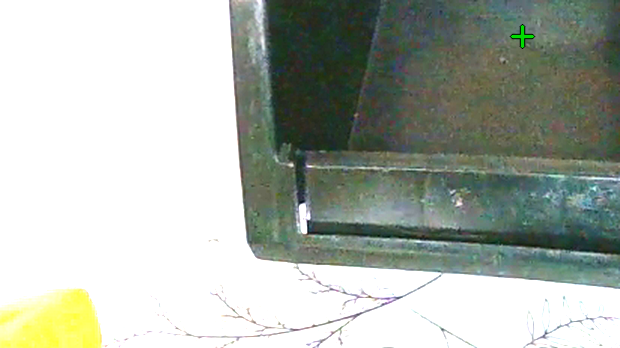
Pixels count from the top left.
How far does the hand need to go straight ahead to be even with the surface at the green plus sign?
~13.7 cm.
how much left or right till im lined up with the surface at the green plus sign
Right: 5.2 cm.
